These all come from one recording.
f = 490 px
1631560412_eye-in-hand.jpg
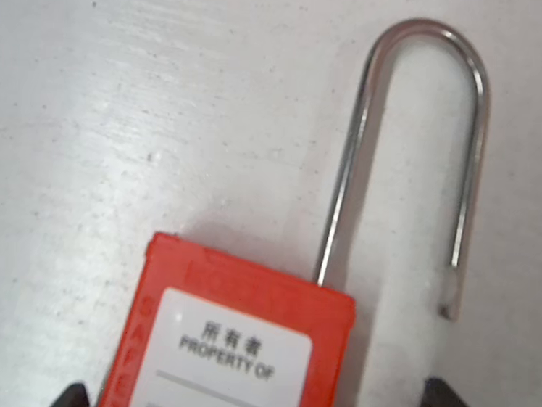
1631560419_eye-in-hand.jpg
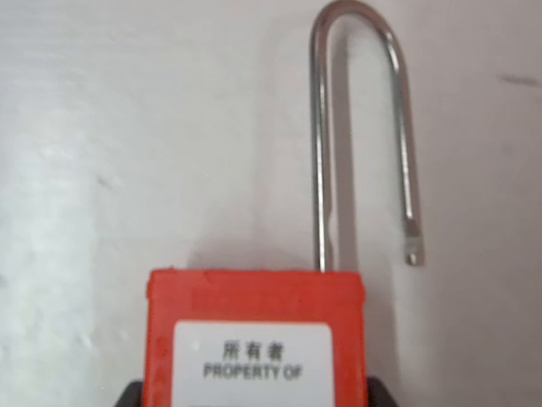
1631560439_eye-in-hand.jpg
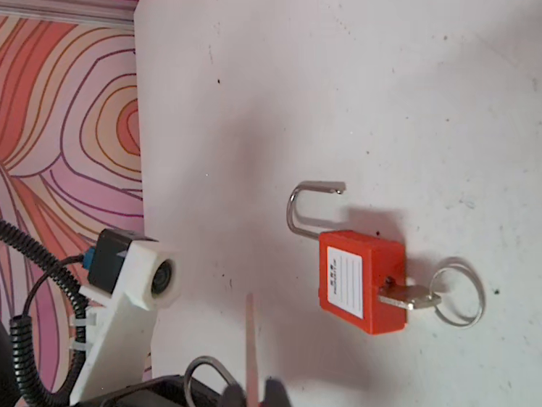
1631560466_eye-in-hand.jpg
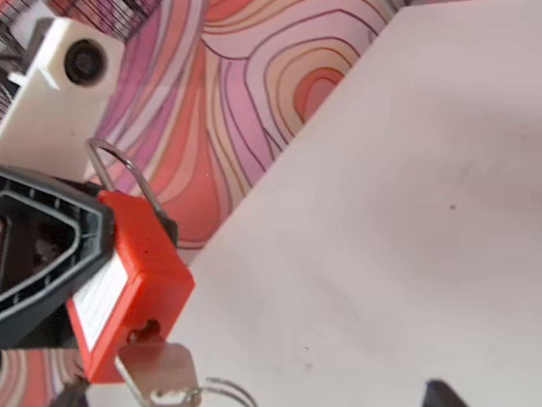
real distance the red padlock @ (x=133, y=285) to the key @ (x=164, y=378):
0.025 metres.
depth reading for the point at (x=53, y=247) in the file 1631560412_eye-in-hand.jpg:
0.108 metres.
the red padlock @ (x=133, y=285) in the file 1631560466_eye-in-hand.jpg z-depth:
0.145 metres.
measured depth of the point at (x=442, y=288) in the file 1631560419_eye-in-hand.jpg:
0.116 metres.
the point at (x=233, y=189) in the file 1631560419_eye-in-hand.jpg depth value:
0.116 metres.
